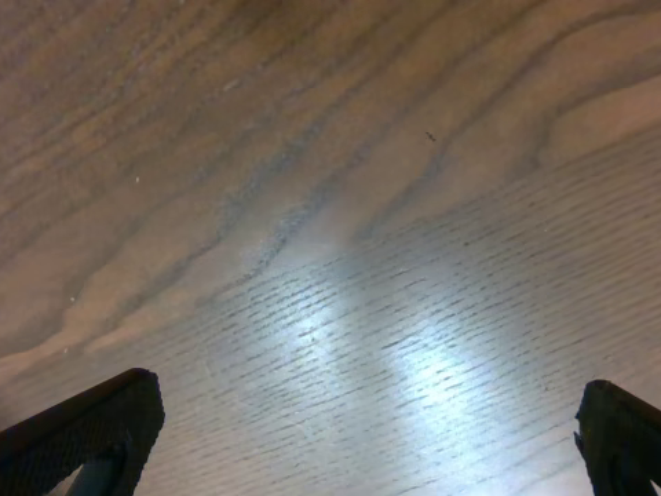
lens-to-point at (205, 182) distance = 18 centimeters
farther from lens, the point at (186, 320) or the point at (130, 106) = the point at (186, 320)
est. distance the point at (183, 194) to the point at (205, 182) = 1 centimeter
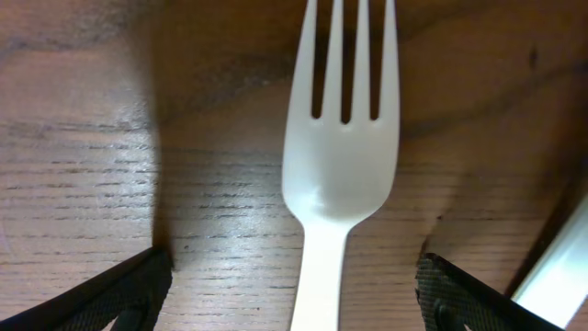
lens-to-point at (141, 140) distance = 8 centimeters
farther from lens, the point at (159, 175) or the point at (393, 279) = the point at (393, 279)
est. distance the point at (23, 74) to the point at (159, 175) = 4 centimeters
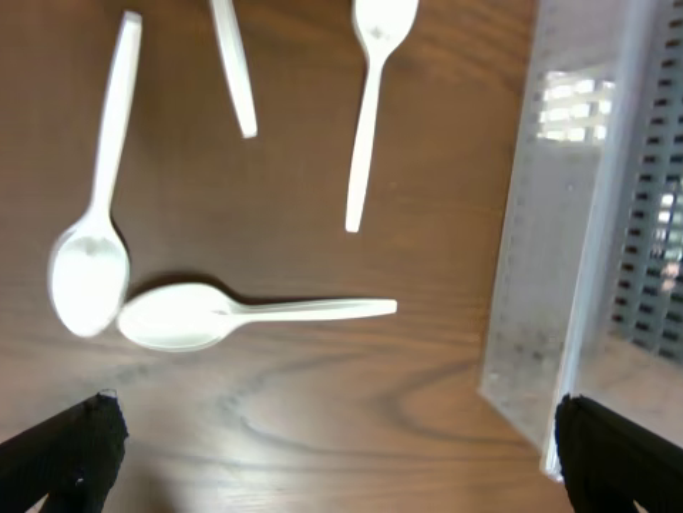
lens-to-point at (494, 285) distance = 33 centimeters
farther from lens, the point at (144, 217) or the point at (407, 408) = the point at (407, 408)
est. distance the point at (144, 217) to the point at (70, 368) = 9 centimeters
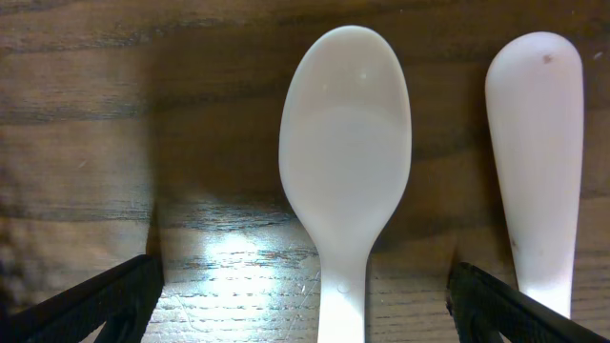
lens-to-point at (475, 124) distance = 8 centimeters
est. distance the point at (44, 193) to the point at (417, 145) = 11 centimeters
